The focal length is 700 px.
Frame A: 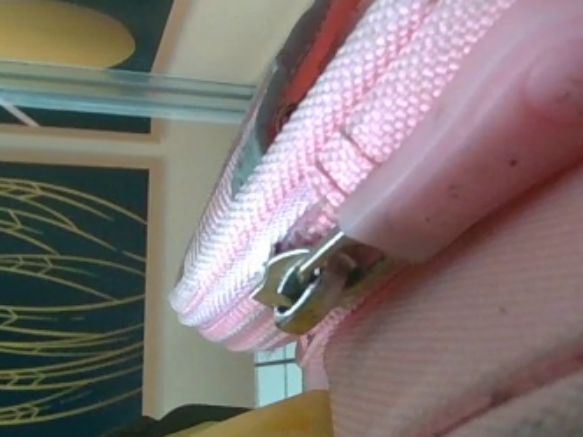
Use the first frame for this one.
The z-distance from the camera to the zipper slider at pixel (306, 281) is 8.0 cm.
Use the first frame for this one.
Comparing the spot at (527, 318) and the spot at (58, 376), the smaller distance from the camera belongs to the spot at (527, 318).
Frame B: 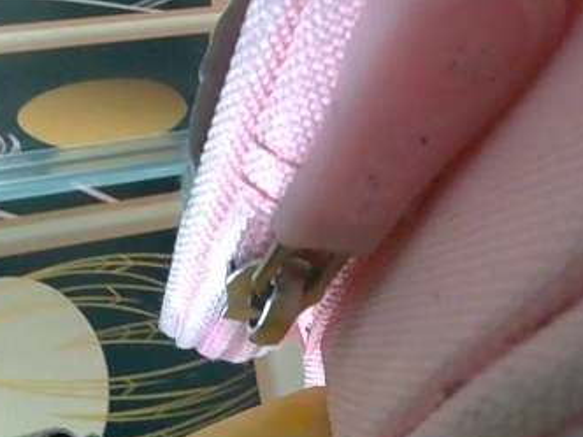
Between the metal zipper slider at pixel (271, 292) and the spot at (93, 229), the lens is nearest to the metal zipper slider at pixel (271, 292).
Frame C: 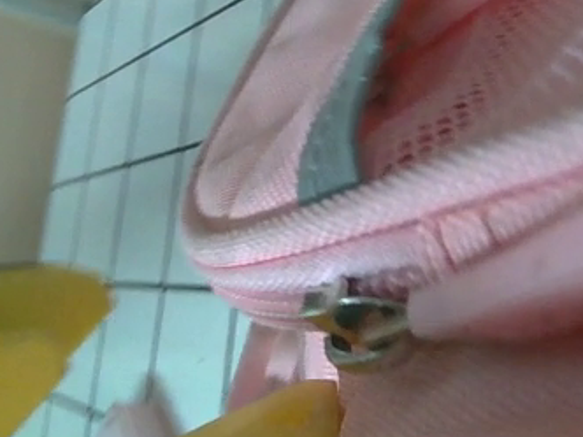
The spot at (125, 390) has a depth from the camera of 52.4 cm.
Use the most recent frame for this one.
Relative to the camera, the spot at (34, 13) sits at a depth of 80.7 cm.
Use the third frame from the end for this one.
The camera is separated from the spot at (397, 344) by 7.6 cm.
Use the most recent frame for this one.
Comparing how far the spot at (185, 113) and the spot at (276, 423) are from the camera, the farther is the spot at (185, 113).
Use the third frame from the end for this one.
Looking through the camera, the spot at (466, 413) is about 6.5 cm away.
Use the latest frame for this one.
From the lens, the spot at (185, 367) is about 45.6 cm away.
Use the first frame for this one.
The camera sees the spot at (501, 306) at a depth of 6.7 cm.
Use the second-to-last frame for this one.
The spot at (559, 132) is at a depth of 6.2 cm.
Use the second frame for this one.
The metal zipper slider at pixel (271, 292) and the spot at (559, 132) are 3.8 cm apart.
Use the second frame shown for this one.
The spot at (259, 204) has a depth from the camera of 8.2 cm.
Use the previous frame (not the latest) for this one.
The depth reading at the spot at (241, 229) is 8.4 cm.
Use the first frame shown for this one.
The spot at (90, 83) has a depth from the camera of 82.2 cm.
